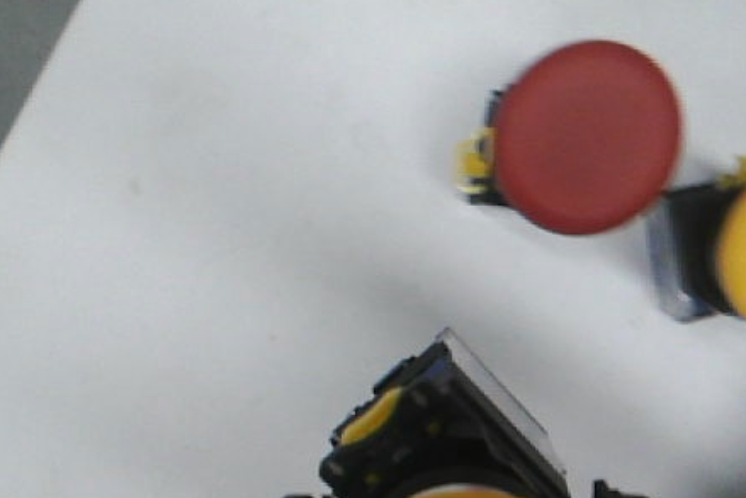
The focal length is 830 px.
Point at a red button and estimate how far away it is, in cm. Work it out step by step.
Location: (587, 124)
Edges: (587, 43), (587, 233)
Apparent span = 233 - 43 = 190 px
Physical span ~ 3.6 cm
Distance = focal length * physical span / apparent span = 830 * 3.6 / 190 = 15.7 cm
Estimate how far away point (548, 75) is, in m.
0.163
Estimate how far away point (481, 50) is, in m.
0.231
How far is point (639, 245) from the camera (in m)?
0.243
